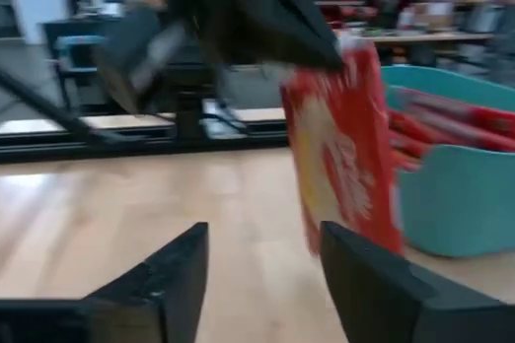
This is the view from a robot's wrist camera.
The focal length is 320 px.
What is the depth gap between the gripper fingertips and the basket at (468, 187), along the approach direction only?
Answer:
Roughly 13.4 cm
How big a vertical shift, in the gripper's frame, aims the gripper at the carried bag at (339, 148)?
Answer:
0.5 cm up
Forward distance along the tool axis, fingertips to the carried bag at (339, 148)?
Answer:
Roughly 9.4 cm
Check whether the basket at (468, 187) lies right of the TCP. True or false?
Answer:
True
